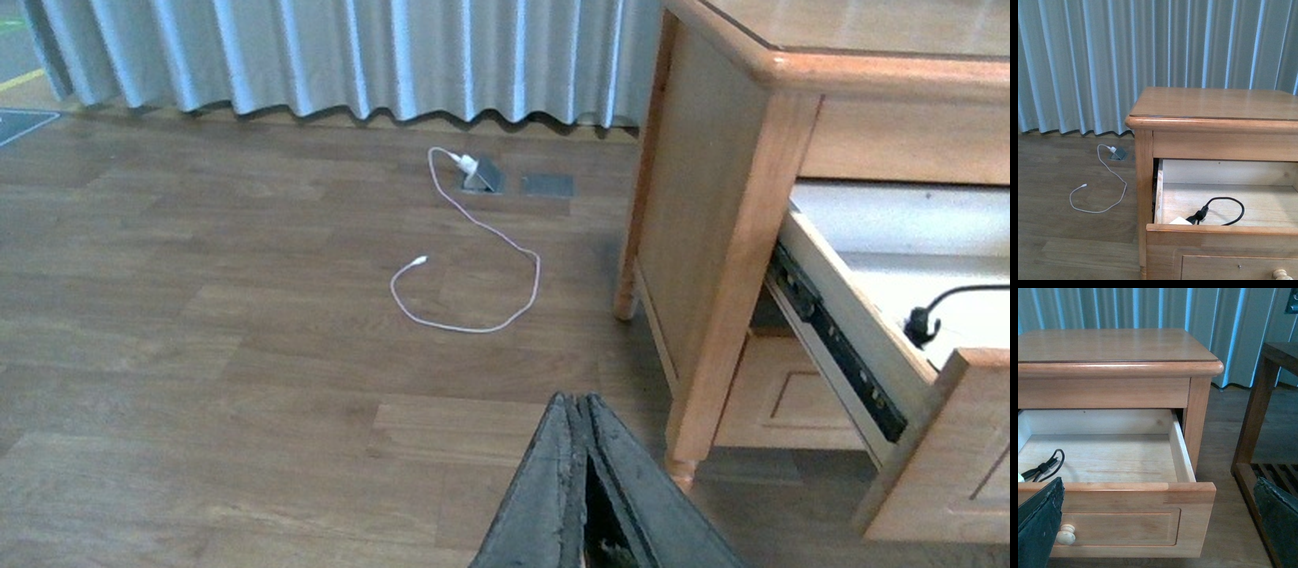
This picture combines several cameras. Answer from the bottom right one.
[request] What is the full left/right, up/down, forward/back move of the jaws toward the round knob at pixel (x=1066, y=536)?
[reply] It's 9.4cm left, 18.7cm down and 10.6cm forward.
